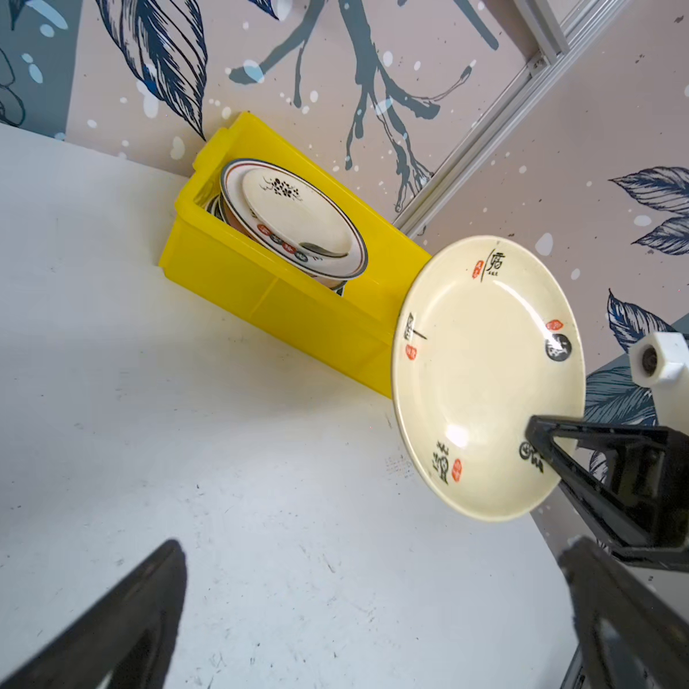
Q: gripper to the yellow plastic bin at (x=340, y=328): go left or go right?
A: It's left for the yellow plastic bin at (x=340, y=328).
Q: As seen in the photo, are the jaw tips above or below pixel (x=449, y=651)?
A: The jaw tips appear above pixel (x=449, y=651) in the photo.
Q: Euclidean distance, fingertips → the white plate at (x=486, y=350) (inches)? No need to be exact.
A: About 7 inches straight-line.
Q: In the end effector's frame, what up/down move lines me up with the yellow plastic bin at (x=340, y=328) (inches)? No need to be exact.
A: You'd move 4 inches down.
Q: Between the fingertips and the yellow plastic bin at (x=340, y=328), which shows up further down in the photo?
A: In the photo, the fingertips appear further down.
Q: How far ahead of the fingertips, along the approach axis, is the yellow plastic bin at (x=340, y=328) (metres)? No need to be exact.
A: 0.33 metres from the fingertips.
